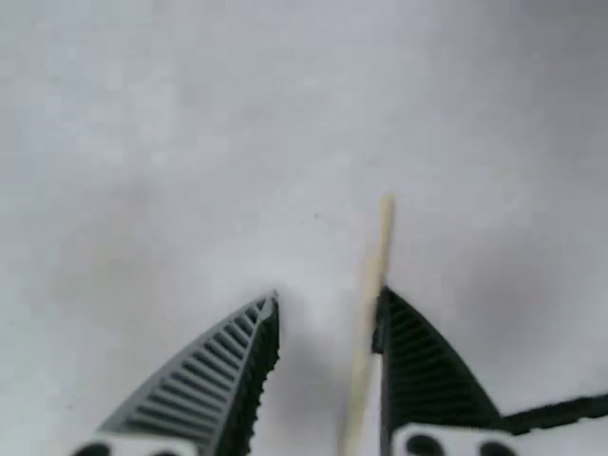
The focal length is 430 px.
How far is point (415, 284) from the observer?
0.424ft

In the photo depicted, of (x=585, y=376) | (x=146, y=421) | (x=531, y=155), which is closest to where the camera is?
(x=146, y=421)

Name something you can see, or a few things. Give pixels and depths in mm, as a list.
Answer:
- wooden chopstick (379, 247): 126 mm

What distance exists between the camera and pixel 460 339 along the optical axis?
0.140 m

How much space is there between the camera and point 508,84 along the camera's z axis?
0.353 ft

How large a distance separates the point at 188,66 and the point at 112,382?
0.108 metres

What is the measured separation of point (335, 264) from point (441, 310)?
0.036m

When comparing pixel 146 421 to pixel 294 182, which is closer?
pixel 146 421

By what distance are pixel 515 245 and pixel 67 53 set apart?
12.9 centimetres

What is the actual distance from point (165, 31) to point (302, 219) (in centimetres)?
5.8

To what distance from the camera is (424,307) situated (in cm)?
13.5

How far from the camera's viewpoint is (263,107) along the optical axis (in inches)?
4.24

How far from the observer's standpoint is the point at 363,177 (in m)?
0.117

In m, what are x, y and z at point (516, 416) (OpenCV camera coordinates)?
(0.079, 0.069, 0.154)

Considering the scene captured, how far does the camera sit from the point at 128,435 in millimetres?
84

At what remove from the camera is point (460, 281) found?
132 mm

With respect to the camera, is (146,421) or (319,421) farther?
(319,421)

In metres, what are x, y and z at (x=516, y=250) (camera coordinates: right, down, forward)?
(0.065, 0.008, 0.127)
